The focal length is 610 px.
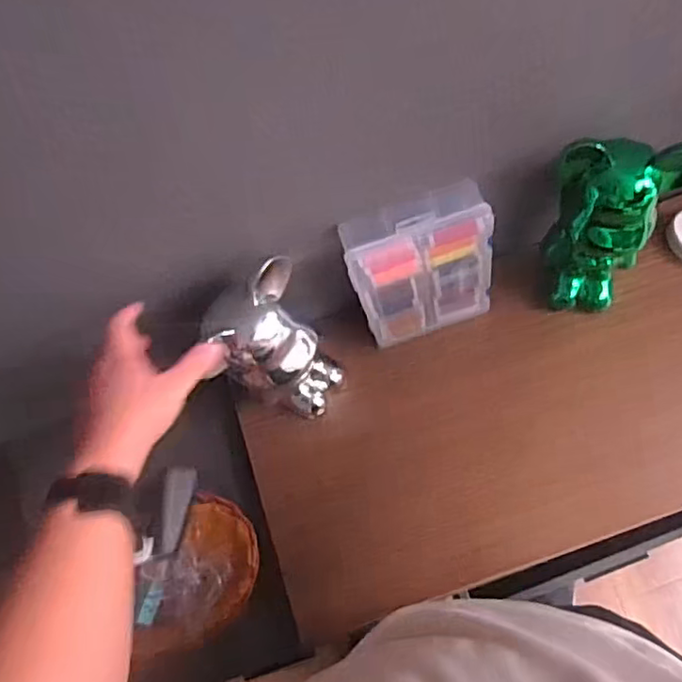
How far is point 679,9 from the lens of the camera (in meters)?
0.881

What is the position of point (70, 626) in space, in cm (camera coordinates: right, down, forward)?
(-17.4, 18.7, 40.9)

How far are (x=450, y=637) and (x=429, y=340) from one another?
0.545 metres

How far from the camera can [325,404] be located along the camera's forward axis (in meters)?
0.813

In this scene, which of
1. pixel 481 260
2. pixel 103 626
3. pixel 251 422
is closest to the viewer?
pixel 103 626

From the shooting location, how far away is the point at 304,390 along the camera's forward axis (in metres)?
0.802

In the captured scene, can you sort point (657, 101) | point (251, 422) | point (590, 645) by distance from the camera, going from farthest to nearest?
1. point (657, 101)
2. point (251, 422)
3. point (590, 645)

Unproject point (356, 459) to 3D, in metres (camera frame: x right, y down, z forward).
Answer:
(0.023, 0.169, 0.851)

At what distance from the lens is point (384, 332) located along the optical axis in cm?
79.4

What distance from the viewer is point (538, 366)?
88.7 cm

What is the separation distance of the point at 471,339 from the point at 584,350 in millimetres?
169

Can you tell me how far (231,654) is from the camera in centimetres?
74.2

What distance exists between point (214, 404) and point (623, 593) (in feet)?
3.372

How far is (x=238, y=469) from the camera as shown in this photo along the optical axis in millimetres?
856

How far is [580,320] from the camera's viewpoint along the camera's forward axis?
2.850 ft

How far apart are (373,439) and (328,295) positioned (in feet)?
0.696

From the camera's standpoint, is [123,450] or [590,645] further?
[123,450]

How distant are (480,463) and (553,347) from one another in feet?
0.677

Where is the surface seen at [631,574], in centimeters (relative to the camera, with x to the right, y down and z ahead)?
(65.8, 53.0, 127.1)

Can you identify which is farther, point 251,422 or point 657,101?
point 657,101

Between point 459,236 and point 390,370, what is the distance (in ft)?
0.890

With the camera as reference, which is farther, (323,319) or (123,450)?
(323,319)

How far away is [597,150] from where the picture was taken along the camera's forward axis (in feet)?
1.943
